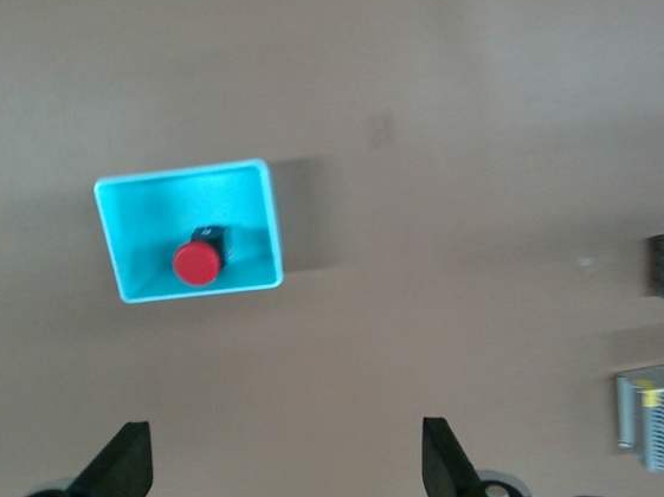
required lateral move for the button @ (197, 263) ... left
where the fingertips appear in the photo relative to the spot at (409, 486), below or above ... above
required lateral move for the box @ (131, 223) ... left
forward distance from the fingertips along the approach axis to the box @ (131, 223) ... 27 cm
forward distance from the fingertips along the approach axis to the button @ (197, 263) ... 23 cm
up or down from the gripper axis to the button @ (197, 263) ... up
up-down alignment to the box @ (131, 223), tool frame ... up: 7 cm
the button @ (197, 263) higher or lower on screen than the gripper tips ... higher
